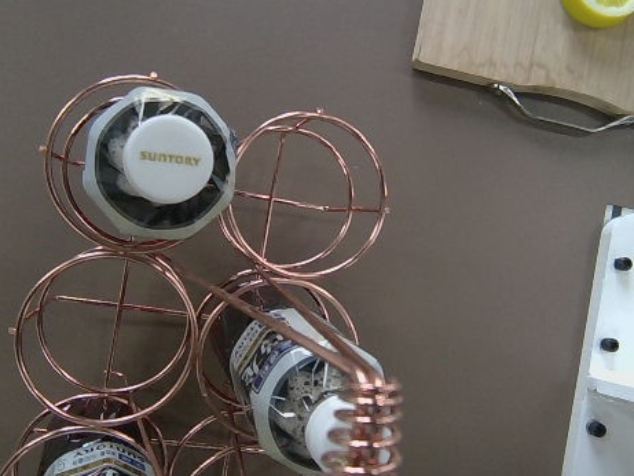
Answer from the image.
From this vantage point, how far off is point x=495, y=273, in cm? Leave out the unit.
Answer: 47.8
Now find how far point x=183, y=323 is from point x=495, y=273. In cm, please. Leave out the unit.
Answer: 23.1
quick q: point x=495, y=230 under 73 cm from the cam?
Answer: yes
